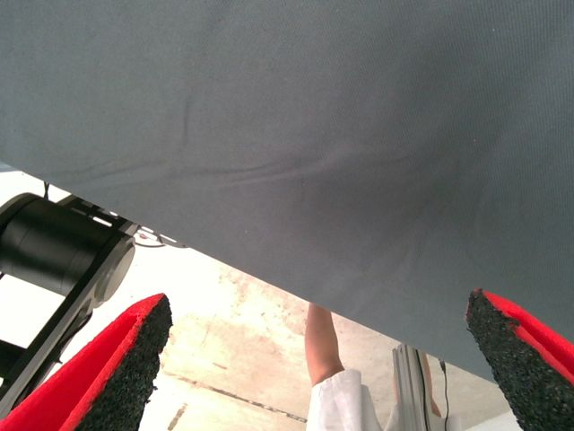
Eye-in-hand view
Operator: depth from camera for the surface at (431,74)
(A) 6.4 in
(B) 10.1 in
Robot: A
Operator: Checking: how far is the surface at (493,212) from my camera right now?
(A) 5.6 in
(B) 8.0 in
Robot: B
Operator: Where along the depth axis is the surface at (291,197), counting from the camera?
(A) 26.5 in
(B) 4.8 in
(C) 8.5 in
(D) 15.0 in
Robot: C
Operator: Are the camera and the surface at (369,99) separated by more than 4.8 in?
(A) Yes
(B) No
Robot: A
